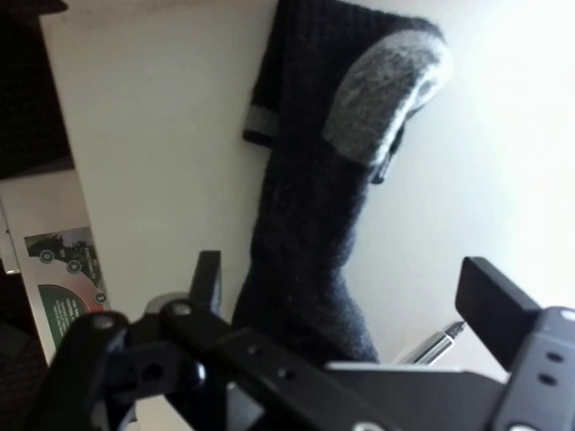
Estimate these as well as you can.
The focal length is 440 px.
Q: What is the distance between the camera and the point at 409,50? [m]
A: 0.128
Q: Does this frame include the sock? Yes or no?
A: yes
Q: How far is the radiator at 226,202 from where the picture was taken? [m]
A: no radiator in this image
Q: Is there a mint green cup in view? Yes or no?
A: no
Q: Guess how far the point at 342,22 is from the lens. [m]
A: 0.181
